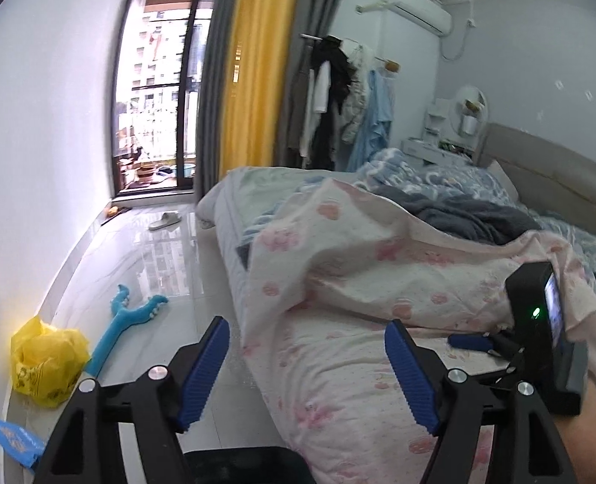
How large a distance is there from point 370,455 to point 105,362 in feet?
2.881

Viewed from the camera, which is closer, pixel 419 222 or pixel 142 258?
pixel 419 222

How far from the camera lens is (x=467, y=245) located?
371 mm

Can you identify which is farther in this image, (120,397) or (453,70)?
(453,70)

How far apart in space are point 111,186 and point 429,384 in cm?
237.4

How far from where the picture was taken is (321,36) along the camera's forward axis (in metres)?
1.596

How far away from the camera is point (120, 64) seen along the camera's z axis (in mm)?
1383

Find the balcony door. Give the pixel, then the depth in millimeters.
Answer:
[162,90], 2263 millimeters

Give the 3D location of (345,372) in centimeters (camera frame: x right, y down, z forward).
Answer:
(5.9, 16.2, 29.6)

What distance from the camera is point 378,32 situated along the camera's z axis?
178.7cm

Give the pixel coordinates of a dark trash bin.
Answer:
(261, 466)

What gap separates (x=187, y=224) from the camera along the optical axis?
162.6 centimetres

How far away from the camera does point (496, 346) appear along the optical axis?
19.2 cm

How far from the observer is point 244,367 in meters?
0.753

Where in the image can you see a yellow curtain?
(261, 68)

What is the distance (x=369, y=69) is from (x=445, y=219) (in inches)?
72.72

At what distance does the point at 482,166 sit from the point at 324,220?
210.8cm

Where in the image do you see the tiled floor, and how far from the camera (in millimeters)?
(171, 278), 1116 millimeters

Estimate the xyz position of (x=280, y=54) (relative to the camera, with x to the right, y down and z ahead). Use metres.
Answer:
(-0.135, -1.376, 1.566)

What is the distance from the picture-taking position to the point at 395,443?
201mm

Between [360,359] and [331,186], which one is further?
[331,186]

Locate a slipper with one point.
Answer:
(165, 221)
